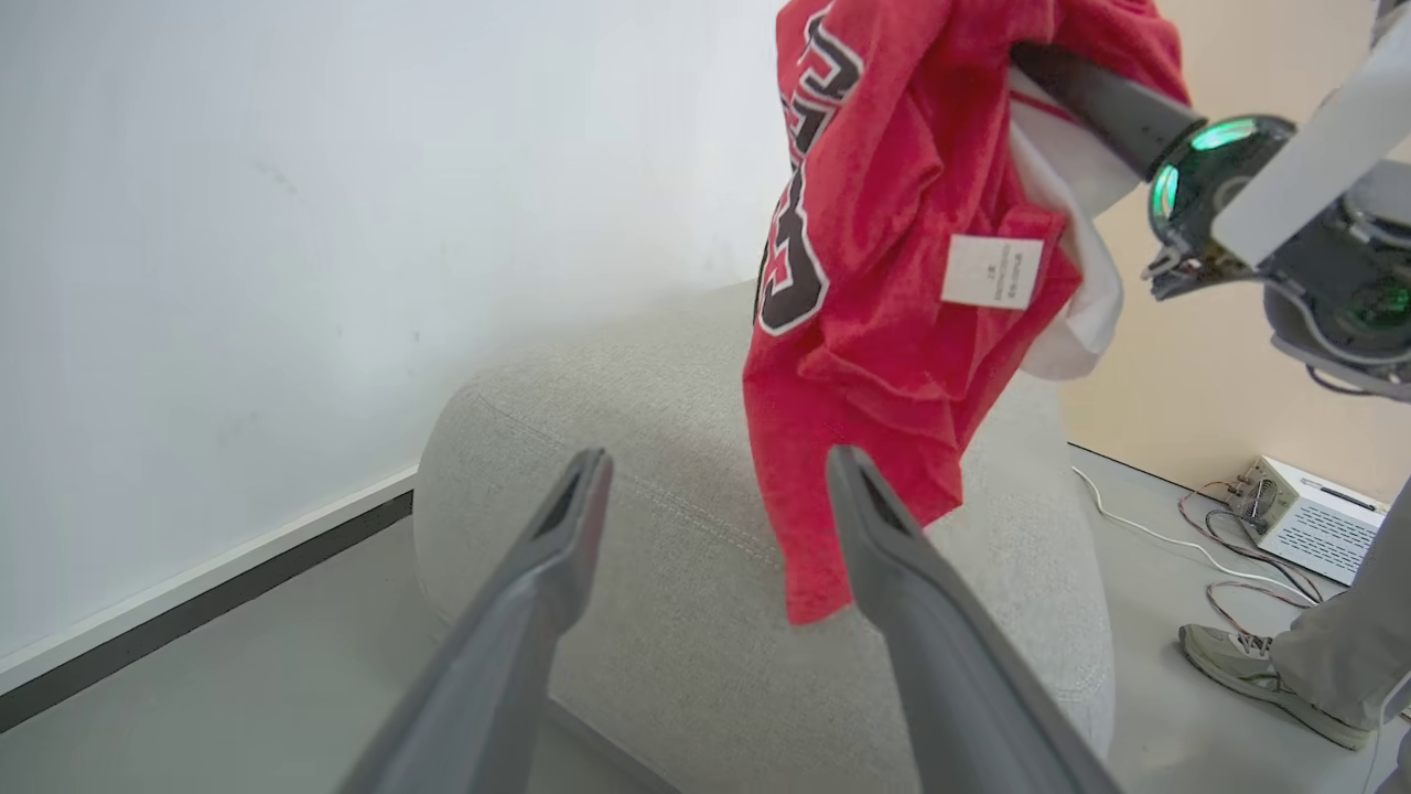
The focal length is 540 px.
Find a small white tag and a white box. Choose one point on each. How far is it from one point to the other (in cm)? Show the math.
Small white tag: at (992, 270), depth ~ 19.5 cm
White box: at (1305, 518), depth ~ 115.9 cm
Offset in the image plane ~ 129.6 cm
Depth offset = 115.9 - 19.5 = 96.4 cm
Straight-line distance = sqrt(offset in the image plane**2 + depth offset**2) = sqrt(129.6**2 + 96.4**2) = 161.5 cm
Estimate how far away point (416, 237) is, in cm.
58.6
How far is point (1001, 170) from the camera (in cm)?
20.4
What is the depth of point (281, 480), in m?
0.559
